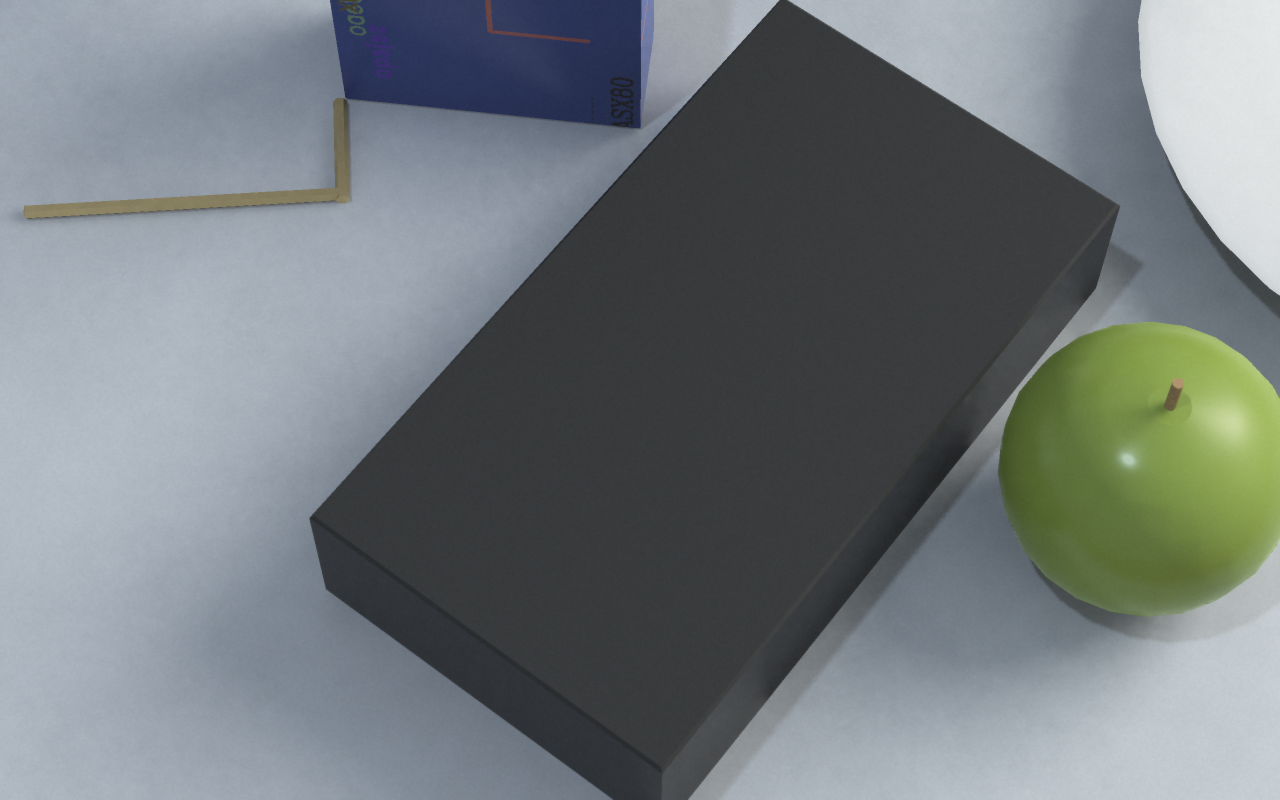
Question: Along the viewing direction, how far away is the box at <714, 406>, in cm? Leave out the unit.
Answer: 61.9

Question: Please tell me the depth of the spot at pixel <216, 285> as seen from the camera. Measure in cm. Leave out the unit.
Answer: 67.9

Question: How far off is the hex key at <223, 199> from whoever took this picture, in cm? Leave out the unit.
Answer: 68.6

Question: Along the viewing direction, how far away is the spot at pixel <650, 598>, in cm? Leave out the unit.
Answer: 59.8

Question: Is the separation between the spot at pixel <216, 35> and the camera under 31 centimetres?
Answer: Nope

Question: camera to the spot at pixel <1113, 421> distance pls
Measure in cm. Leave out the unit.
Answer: 59.7

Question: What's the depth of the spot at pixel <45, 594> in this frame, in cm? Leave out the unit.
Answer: 64.1

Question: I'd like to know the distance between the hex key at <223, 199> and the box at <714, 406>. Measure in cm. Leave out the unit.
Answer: 14.4

